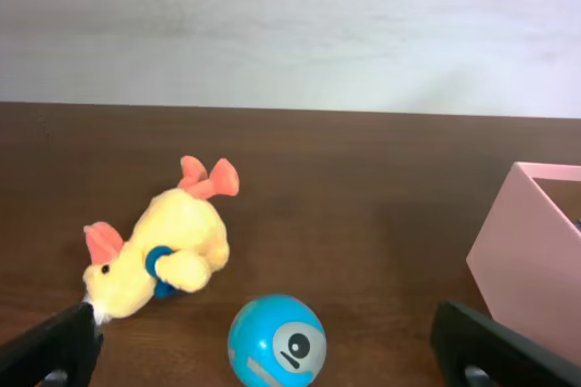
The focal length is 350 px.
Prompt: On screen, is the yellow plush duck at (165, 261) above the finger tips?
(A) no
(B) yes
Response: (B)

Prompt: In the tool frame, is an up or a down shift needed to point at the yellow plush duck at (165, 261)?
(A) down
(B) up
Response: (A)

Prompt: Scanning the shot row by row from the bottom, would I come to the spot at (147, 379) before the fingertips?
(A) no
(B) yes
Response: (B)

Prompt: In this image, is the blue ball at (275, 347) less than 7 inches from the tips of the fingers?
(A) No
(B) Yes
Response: (B)

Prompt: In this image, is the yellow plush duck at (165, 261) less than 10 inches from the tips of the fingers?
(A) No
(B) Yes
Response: (B)

